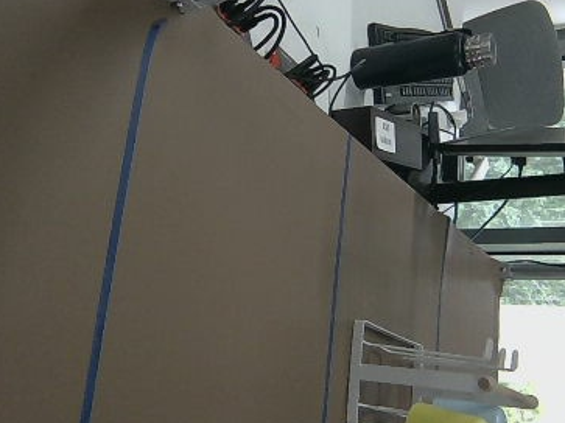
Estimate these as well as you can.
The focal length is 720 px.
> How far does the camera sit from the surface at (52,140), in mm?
505
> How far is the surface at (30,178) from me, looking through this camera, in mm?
488
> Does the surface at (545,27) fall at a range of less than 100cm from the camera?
Nope.
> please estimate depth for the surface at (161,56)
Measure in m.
0.615
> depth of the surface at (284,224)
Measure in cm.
79.2
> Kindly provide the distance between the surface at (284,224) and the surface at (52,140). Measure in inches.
13.3
